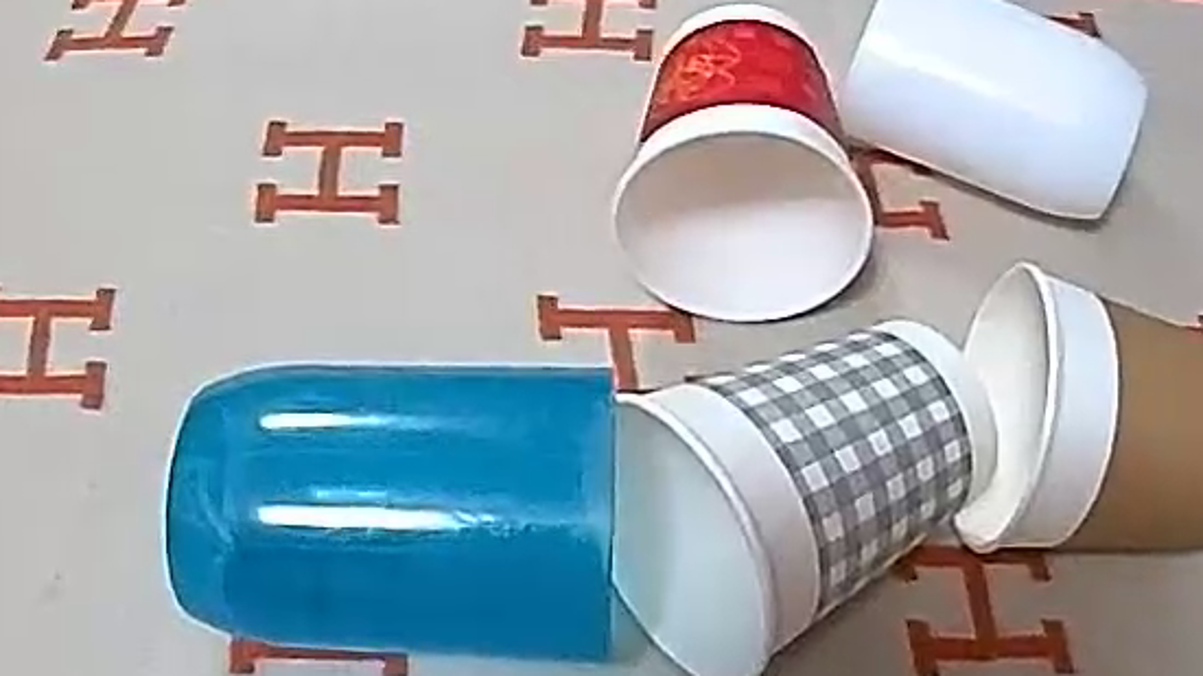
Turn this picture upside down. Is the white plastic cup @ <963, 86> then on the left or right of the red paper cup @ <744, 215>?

left

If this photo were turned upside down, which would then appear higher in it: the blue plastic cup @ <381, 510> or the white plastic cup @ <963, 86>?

the blue plastic cup

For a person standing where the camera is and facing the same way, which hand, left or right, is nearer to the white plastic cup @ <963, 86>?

right

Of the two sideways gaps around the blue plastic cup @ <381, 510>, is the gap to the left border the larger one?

no

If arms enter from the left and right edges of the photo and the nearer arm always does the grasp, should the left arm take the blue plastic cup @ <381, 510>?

yes

